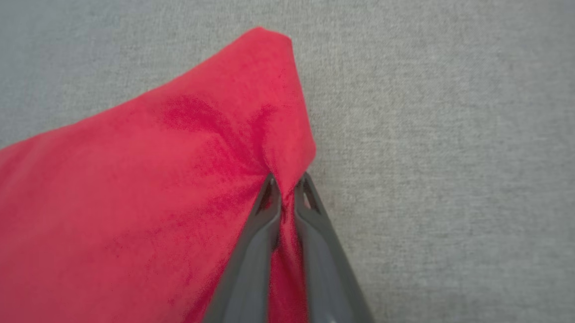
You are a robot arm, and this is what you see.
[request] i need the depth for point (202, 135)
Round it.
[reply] About 0.13 m.
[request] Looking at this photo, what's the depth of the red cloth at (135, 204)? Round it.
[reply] About 0.12 m.
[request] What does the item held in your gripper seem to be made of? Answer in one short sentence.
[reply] It seems to be made of a soft woven or knitted fabric.
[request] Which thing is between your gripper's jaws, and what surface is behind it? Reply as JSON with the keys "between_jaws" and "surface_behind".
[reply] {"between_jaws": "red cloth", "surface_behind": "grey textured surface"}
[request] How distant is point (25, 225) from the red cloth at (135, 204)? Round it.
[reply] About 0.07 m.
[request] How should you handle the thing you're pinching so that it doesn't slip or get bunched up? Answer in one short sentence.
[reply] Keep a firm pinch near its edge and move it slowly so that it doesn't slip or bunch up.
